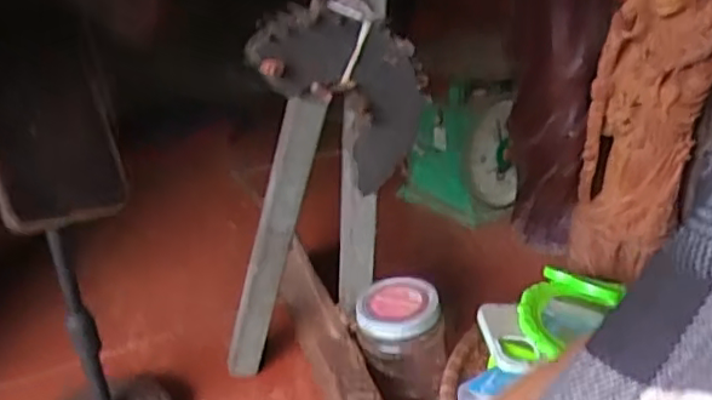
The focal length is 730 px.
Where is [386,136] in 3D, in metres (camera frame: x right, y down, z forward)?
(0.024, -0.049, 0.567)

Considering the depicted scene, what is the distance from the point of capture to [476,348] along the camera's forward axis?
25.81 inches

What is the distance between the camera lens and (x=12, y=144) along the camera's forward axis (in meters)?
0.48

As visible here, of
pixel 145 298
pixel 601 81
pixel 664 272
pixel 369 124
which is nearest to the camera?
pixel 664 272

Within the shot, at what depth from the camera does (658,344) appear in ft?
0.53

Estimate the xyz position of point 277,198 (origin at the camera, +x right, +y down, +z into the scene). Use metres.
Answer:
(-0.063, -0.001, 0.596)

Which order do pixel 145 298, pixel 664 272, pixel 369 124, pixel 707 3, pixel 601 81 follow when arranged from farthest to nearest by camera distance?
pixel 145 298
pixel 601 81
pixel 707 3
pixel 369 124
pixel 664 272

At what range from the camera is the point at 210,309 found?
29.66 inches

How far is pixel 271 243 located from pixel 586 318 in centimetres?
28.6

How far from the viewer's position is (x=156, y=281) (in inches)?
30.92

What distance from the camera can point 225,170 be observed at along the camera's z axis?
100.9 centimetres

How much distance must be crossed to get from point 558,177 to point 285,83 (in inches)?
15.74

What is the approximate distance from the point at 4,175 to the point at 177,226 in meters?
0.41

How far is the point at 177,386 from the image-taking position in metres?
0.64

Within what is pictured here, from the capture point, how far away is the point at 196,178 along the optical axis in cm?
99.1

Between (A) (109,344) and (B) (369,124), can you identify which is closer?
(B) (369,124)

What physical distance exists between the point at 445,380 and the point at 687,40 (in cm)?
35.4

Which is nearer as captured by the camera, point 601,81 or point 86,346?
point 86,346

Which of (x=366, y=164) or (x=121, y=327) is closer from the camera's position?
(x=366, y=164)

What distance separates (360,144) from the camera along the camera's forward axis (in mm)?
571

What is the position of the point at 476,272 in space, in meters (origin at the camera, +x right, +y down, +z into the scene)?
(0.148, 0.088, 0.887)

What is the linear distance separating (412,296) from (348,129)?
6.19 inches

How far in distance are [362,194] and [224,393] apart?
0.23 meters
